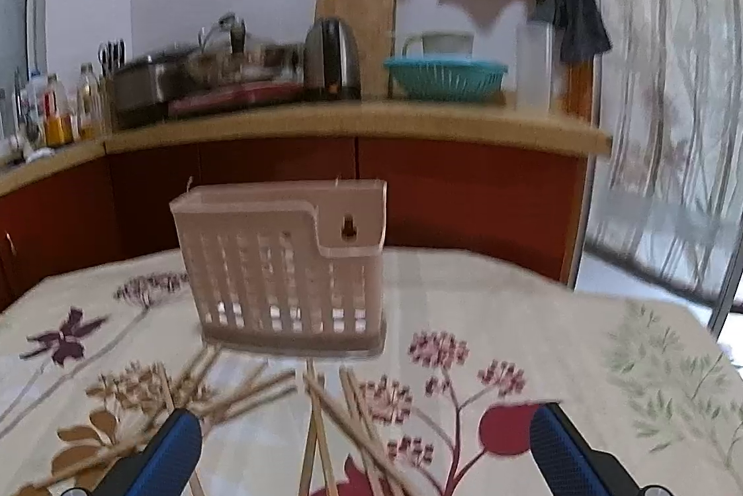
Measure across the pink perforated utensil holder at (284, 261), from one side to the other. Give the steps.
Actual size ≈ 15.9 cm
Edges: (278, 182), (281, 354)
Apparent size = sqrt((281 - 278)^2 + (354 - 182)^2) = 172 px
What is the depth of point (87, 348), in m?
0.381
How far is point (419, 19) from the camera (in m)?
0.954
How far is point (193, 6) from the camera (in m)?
1.139
